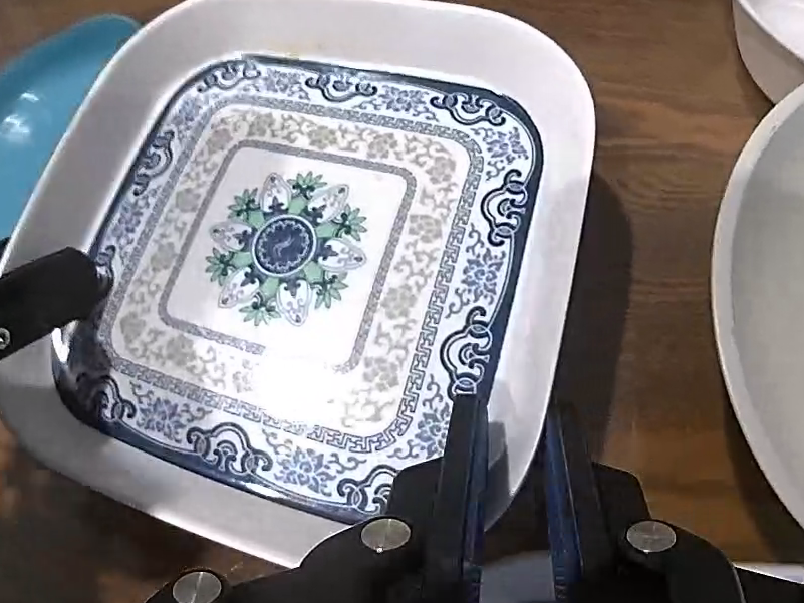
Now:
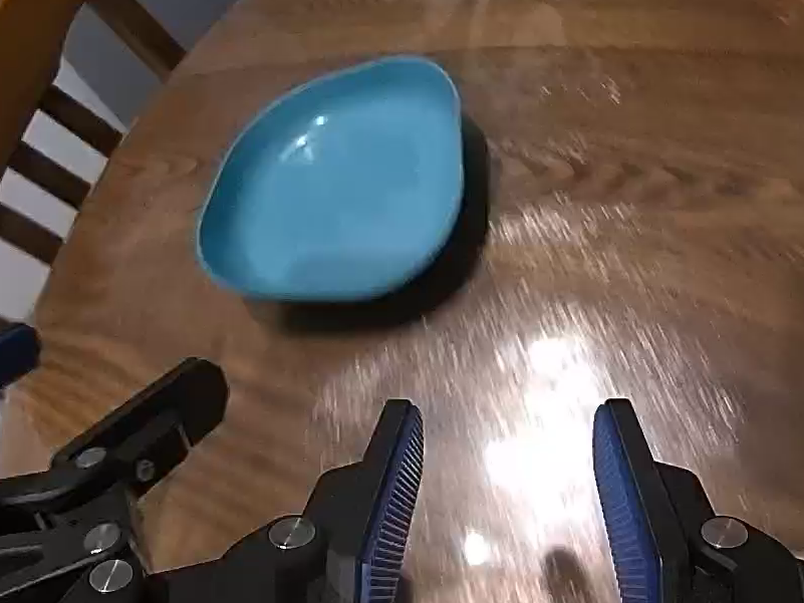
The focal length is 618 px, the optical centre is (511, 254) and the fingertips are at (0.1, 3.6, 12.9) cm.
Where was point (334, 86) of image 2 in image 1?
[43, 57]
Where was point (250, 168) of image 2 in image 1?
out of view
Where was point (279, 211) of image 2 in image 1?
out of view
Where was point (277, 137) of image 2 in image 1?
out of view
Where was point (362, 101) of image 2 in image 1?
[67, 69]
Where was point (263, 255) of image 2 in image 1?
out of view
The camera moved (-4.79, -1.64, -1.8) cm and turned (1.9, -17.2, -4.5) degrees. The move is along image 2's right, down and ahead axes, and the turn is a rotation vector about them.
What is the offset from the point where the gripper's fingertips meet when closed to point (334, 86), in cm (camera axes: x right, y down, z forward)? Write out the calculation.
Same point in image 1: (43, 57)
Lens distortion: too large to triangulate
Depth: about 30.8 cm
Right of the camera: about -9.3 cm
Down from the camera: about -8.9 cm
Offset = (right, down, depth) - fingertips = (-9.3, -8.9, 30.8) - (0.1, 3.6, 12.9) = (-9.4, -12.5, 17.9) cm
Would the fingertips close on that exact spot? no
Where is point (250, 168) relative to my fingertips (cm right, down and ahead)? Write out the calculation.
Same point in image 1: out of view, so can't triangulate
Depth: about 30.1 cm
Right of the camera: about -13.6 cm
Down from the camera: about -4.5 cm
Offset = (right, down, depth) - fingertips = (-13.6, -4.5, 30.1) - (0.1, 3.6, 12.9) = (-13.7, -8.1, 17.2) cm
Would the fingertips close on that exact spot? no
